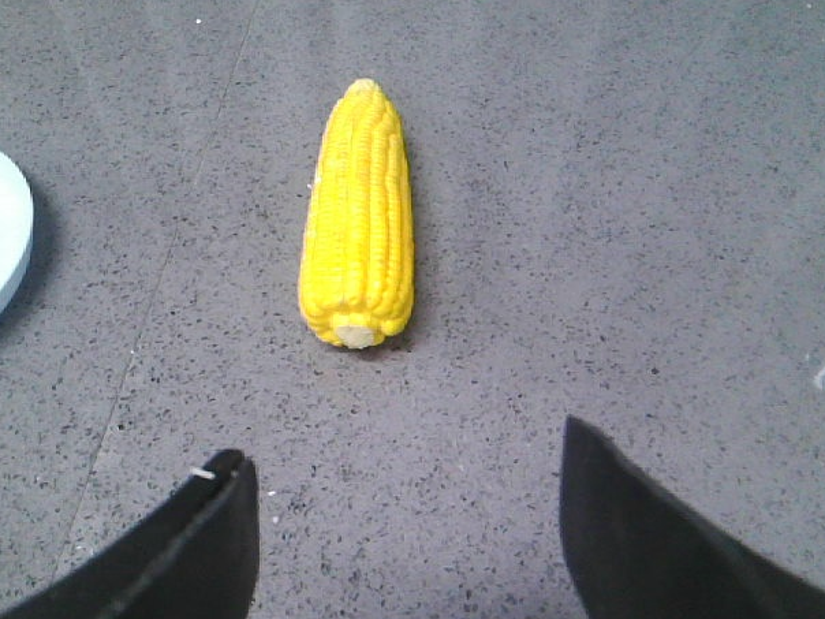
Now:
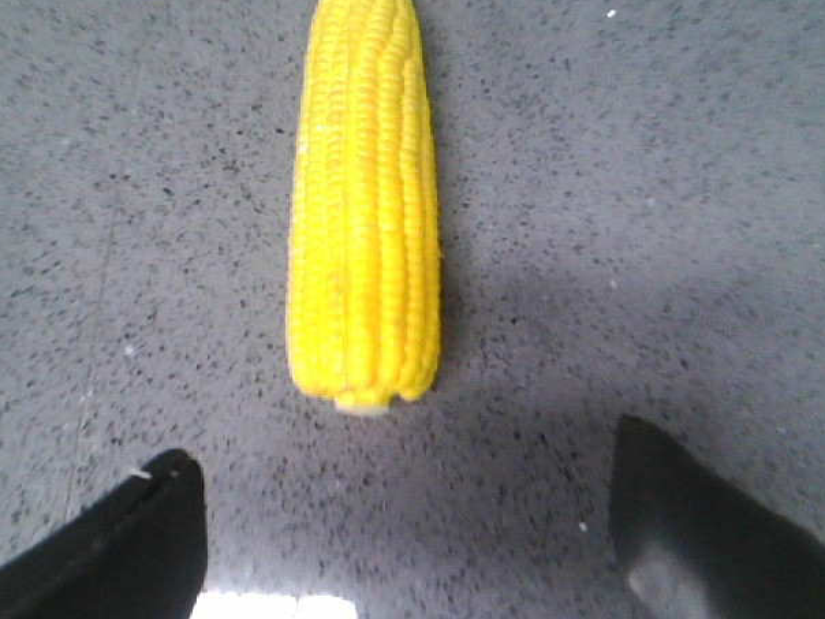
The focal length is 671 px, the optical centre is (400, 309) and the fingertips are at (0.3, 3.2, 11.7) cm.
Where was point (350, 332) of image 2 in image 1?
[347, 264]
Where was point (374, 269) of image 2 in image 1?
[367, 231]
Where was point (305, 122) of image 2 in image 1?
[320, 163]
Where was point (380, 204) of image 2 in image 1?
[372, 199]
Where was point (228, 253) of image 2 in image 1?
[256, 264]
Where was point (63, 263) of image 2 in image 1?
[130, 267]
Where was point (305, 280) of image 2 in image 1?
[315, 242]
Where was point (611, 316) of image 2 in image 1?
[544, 307]
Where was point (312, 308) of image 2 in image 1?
[319, 255]
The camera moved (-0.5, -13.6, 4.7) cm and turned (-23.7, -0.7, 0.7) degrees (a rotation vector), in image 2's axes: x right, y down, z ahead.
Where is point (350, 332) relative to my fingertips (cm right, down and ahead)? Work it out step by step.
Same point in image 1: (347, 264)
Lens distortion: small
Without the rotation = (347, 264) rotated by (23.7, 0.7, -0.7) degrees = (347, -40)
Shift in y = -40 − 332 = -372 px
Pixels from centre = -40 − 309 = -349 px
Depth = (focal length × move down − pixels from centre × move ahead) ÷ shift = (671 × (-13.6) − (-349) × 4.7) ÷ (-372) = (-9125.6 − (-1640.3)) ÷ (-372) = -7485.3 ÷ (-372) = 20.1 cm
Right of the camera = (x − centre x) × depth ÷ focal length = (350 − 400) × 20.1 ÷ 671 = -1.5 cm
Down from the camera = (y − centre y) × depth ÷ focal length = (332 − 309) × 20.1 ÷ 671 = 0.7 cm
Offset = (right, down, depth) − fingertips = (-1.5, 0.7, 20.1) − (0.3, 3.2, 11.7) = (-1.8, -2.5, 8.4) cm
Would the fingertips close on that exact spot? no
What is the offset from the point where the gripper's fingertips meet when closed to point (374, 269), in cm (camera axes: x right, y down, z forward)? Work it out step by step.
Same point in image 1: (367, 231)
Lens distortion: small
Without the rotation = (367, 231) rotated by (23.7, 0.7, -0.7) degrees = (368, -83)
Shift in y = -83 − 269 = -352 px
Pixels from centre = -83 − 309 = -392 px
Depth = (focal length × move down − pixels from centre × move ahead) ÷ shift = (671 × (-13.6) − (-392) × 4.7) ÷ (-352) = (-9125.6 − (-1842.4)) ÷ (-352) = -7283.2 ÷ (-352) = 20.7 cm
Right of the camera = (x − centre x) × depth ÷ focal length = (374 − 400) × 20.7 ÷ 671 = -0.8 cm
Down from the camera = (y − centre y) × depth ÷ focal length = (269 − 309) × 20.7 ÷ 671 = -1.2 cm
Offset = (right, down, depth) − fingertips = (-0.8, -1.2, 20.7) − (0.3, 3.2, 11.7) = (-1.1, -4.4, 9.0) cm
Would the fingertips close on that exact spot? no
